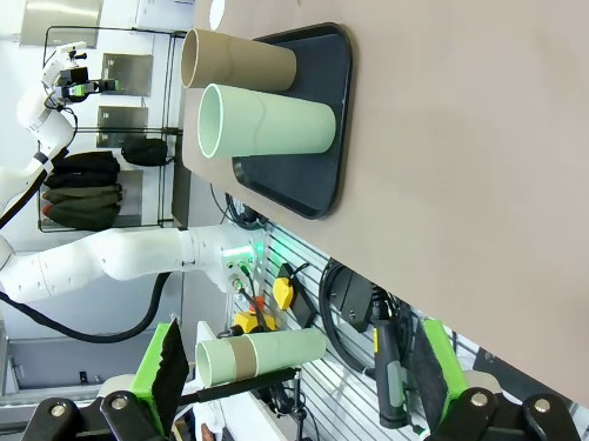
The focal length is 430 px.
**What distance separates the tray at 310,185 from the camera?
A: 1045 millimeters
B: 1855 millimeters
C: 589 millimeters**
C

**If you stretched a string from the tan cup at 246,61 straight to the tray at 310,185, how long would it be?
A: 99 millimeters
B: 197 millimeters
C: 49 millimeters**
B

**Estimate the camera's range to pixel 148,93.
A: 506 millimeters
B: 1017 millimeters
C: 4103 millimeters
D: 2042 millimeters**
C

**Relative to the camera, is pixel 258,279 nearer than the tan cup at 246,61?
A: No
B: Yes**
A

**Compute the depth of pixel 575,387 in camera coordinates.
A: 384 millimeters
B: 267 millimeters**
B

